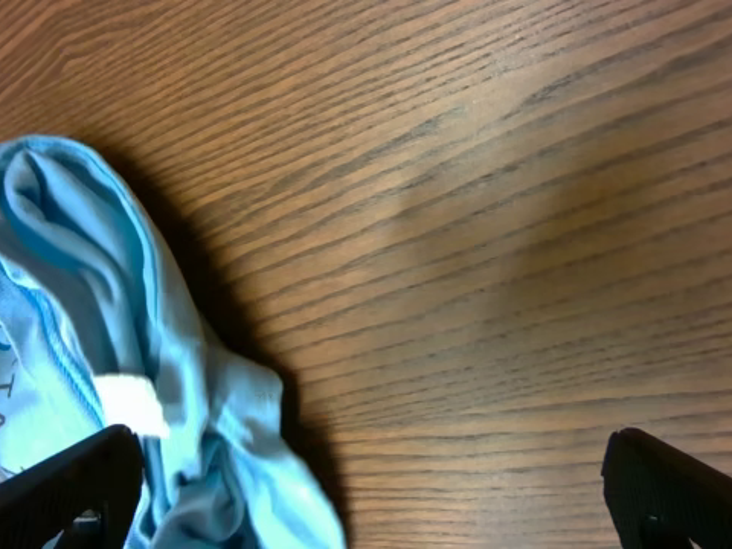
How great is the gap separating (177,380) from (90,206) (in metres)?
0.085

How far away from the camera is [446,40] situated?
0.574 feet

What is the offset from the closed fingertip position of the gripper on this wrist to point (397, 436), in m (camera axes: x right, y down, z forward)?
(0.013, 0.040, 0.132)

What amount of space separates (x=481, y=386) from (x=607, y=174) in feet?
0.317

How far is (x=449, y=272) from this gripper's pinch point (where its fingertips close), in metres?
0.113

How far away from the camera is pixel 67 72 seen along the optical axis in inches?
8.98

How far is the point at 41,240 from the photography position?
0.215 m

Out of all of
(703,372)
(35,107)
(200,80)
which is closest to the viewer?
(703,372)

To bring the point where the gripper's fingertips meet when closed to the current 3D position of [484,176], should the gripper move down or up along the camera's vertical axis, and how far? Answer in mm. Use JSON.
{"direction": "up", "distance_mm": 71}

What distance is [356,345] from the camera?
8.68 inches

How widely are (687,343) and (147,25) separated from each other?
0.819 ft

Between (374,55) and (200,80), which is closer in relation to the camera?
(374,55)

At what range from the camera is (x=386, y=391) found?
0.728 ft

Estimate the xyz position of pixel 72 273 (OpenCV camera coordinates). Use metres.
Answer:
(-0.128, 0.000, 0.216)

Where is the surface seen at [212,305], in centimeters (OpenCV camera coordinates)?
(-7.4, 1.5, 23.9)

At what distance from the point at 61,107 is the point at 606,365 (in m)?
0.267

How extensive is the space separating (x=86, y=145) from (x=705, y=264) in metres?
0.266

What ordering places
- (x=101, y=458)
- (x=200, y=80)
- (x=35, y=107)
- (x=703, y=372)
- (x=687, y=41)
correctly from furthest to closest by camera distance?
(x=35, y=107) → (x=200, y=80) → (x=703, y=372) → (x=687, y=41) → (x=101, y=458)

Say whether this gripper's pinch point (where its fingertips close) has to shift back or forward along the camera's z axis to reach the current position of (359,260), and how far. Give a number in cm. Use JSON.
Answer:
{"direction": "forward", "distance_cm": 11.4}

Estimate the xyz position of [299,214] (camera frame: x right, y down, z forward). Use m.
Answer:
(-0.028, -0.026, 0.211)

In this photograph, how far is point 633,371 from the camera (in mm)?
186

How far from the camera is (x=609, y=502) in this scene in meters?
0.094

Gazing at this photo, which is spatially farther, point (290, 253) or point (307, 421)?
point (307, 421)

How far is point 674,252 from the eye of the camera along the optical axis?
0.170m

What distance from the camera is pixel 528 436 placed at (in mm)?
207

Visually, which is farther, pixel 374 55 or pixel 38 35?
pixel 38 35

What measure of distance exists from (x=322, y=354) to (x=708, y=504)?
0.570ft
